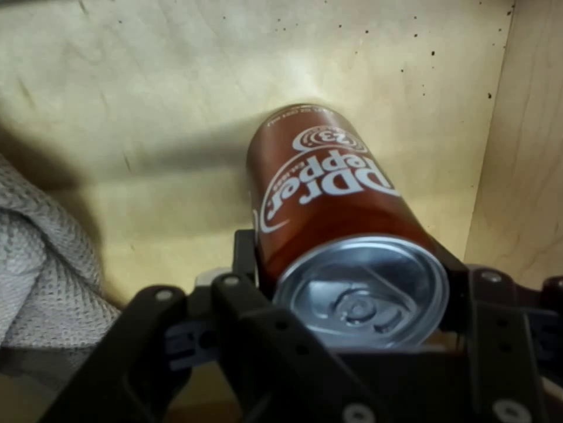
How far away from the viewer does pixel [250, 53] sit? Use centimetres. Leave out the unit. 18.3
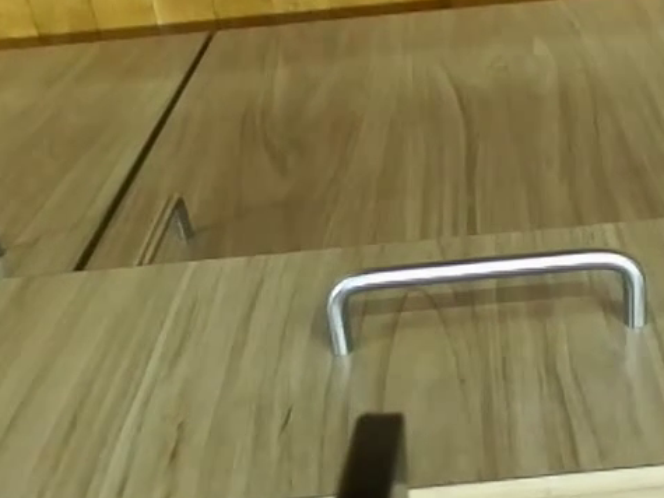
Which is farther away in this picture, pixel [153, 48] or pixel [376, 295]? pixel [153, 48]
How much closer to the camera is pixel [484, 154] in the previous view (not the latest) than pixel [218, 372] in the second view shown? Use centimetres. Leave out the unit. 13.6
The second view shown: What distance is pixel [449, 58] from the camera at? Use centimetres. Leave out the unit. 83.1
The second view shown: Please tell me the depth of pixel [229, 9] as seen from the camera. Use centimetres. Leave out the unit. 111.1
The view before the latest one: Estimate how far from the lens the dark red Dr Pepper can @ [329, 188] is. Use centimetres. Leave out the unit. 13.5
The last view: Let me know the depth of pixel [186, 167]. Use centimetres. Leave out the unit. 69.7
